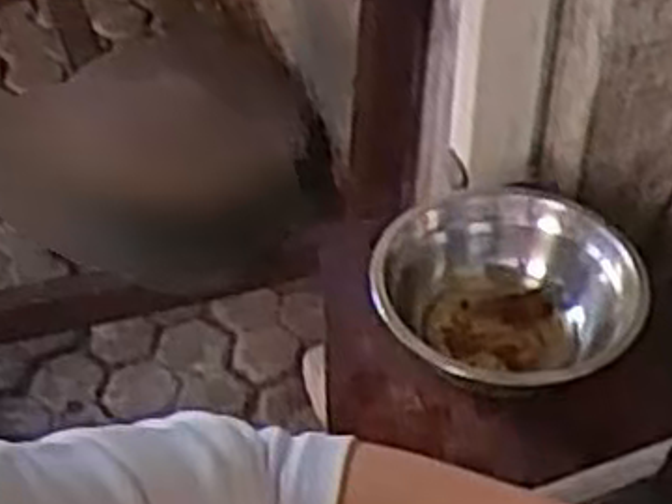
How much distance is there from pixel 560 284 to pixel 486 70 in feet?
0.613

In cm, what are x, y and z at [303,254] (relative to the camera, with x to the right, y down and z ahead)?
(-4.2, 0.3, 179.1)

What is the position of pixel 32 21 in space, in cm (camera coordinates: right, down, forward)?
(-49.3, -37.6, 227.6)

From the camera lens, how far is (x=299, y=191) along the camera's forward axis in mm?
1863

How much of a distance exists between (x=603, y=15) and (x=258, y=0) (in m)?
1.167

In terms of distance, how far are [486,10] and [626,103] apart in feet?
0.420

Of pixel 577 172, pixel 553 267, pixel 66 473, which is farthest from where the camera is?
pixel 577 172

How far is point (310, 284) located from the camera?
1.766 m

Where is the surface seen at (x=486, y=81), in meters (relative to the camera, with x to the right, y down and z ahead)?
(0.120, -0.136, 1.098)

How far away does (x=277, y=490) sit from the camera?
42.0 centimetres

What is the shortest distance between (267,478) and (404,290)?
59.4 centimetres

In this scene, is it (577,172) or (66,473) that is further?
(577,172)

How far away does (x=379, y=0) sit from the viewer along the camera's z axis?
4.855 ft

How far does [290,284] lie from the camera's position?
1.766 meters

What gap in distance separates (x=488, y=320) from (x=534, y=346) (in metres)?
0.042

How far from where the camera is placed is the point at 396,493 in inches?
16.22

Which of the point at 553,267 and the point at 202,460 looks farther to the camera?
the point at 553,267

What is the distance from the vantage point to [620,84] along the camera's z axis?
104.0cm

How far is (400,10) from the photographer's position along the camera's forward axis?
147.2cm

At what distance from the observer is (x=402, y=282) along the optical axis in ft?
3.298

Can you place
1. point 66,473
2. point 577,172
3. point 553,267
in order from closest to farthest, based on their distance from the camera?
point 66,473, point 553,267, point 577,172

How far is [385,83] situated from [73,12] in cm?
79.7
